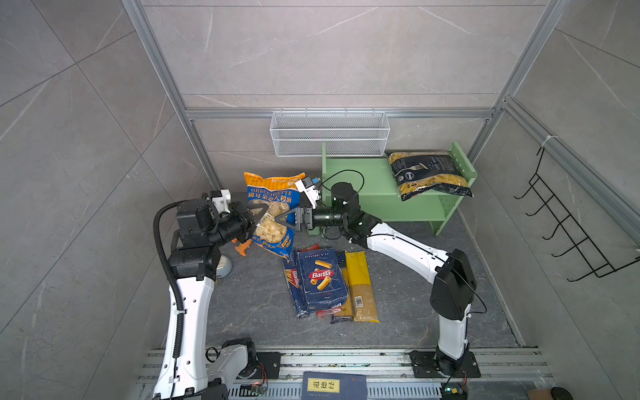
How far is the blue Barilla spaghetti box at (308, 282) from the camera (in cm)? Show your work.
Real size: about 20.0 cm
Endpoints: (308, 253), (308, 311)
Apparent size = 311 - 253 = 58 px
Focal length: about 240 px
Depth = focal length * real size / apparent size = 240 * 20.0 / 58 = 82.8 cm
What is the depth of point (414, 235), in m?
1.069
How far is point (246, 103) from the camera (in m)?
0.917
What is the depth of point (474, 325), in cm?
83.2
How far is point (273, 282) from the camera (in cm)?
92.4
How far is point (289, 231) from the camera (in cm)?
68.1
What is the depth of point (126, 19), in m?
0.690
